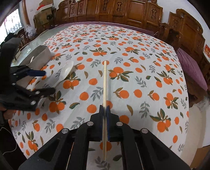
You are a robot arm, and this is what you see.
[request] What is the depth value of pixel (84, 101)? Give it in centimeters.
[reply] 16.8cm.
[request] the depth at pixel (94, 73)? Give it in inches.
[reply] 8.2in.
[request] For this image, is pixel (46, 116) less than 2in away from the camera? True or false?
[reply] False.
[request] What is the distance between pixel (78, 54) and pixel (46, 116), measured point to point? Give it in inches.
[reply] 8.8in.
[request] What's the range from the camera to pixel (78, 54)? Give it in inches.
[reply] 10.1in.
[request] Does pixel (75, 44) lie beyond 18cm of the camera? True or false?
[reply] True.
